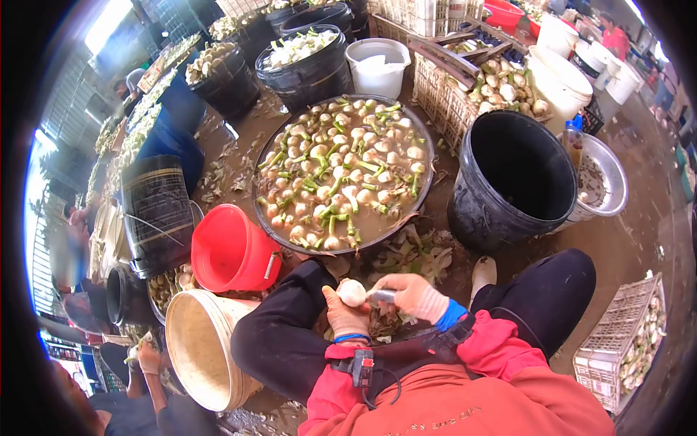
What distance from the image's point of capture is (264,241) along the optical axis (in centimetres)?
63.2

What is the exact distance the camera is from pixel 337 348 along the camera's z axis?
357mm

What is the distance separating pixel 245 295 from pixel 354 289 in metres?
0.582

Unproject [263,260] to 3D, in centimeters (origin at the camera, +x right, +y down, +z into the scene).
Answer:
(-31.6, 10.8, 61.4)

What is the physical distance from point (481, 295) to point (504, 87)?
2.112 ft

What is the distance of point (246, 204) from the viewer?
3.005 feet

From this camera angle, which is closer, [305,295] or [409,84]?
[305,295]

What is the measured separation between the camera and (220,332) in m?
0.346

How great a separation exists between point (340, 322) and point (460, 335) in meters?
0.216

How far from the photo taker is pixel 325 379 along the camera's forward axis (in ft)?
1.088

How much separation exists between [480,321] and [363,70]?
36.08 inches

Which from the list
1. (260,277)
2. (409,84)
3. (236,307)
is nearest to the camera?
(236,307)

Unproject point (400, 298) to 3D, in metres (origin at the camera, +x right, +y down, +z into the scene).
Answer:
(0.053, 0.127, 0.371)

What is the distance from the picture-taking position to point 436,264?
0.668 metres

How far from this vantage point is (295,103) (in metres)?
0.785

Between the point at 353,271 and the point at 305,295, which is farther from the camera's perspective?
the point at 353,271

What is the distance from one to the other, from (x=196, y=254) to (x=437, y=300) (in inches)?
28.66

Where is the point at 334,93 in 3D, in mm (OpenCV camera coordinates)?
(-138, -527, 789)

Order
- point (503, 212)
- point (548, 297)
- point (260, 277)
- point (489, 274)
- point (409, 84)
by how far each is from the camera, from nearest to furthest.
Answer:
1. point (548, 297)
2. point (503, 212)
3. point (260, 277)
4. point (489, 274)
5. point (409, 84)

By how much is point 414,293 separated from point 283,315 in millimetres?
260

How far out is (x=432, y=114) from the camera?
876 mm

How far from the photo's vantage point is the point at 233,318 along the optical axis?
408mm

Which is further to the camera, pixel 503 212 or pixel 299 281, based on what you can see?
pixel 299 281
